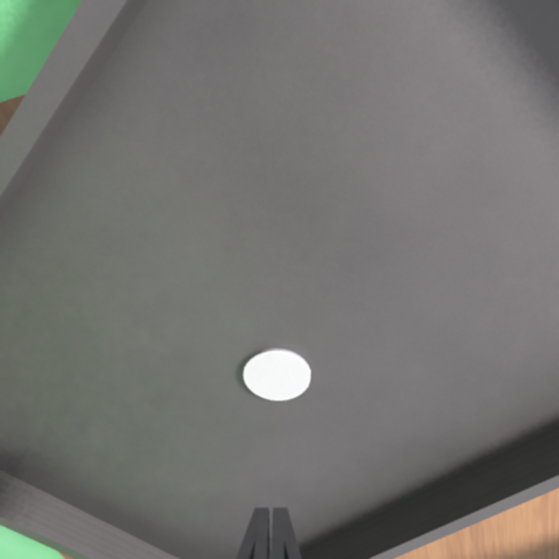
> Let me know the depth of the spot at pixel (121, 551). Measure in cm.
24.3 centimetres.
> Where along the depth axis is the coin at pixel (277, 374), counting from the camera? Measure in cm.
17.9 centimetres.
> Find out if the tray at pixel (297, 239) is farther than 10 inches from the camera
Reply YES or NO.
NO.
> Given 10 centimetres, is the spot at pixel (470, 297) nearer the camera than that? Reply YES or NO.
NO.
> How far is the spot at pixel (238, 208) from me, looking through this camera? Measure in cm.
14.5 centimetres.
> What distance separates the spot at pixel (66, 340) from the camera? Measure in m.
0.179 metres.
